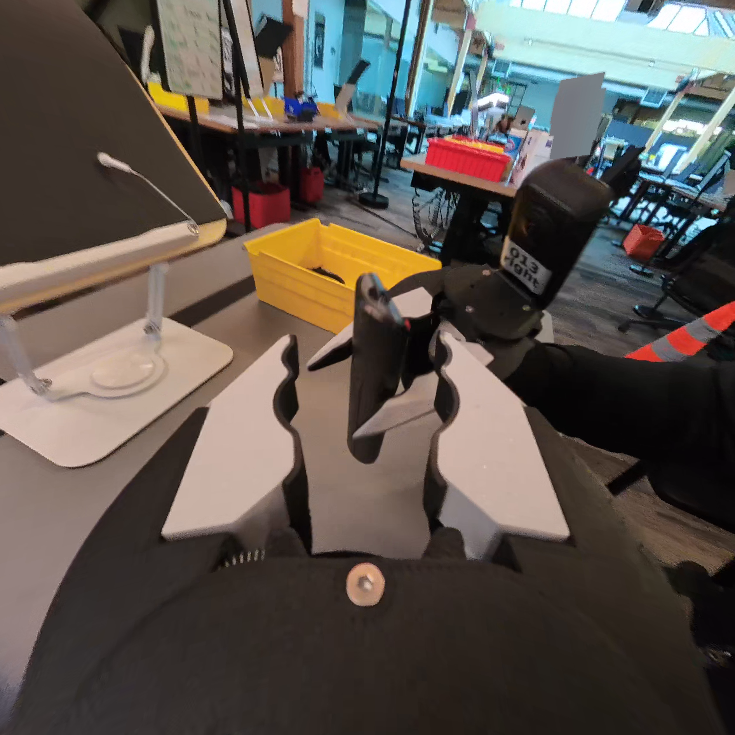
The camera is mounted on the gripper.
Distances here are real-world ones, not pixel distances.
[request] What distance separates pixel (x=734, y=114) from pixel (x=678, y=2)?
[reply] 174.4 cm
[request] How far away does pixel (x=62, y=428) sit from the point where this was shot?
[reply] 33.3 cm
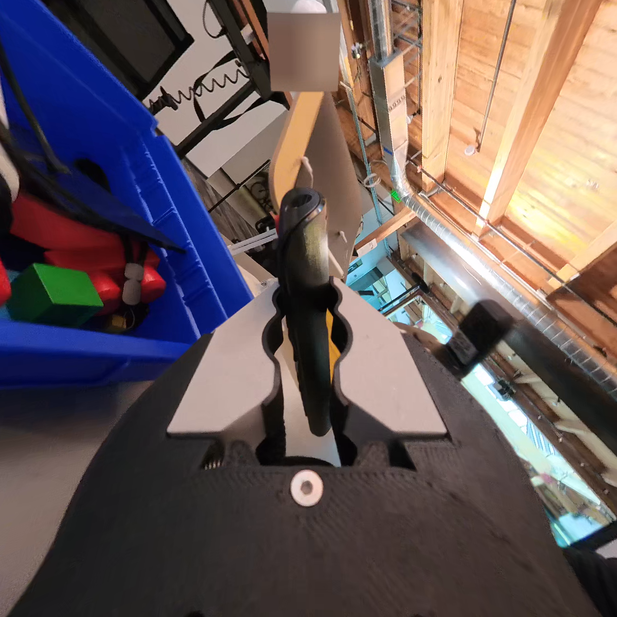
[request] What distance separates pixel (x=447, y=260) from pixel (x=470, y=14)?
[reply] 299.5 cm
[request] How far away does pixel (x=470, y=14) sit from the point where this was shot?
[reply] 258.0 cm
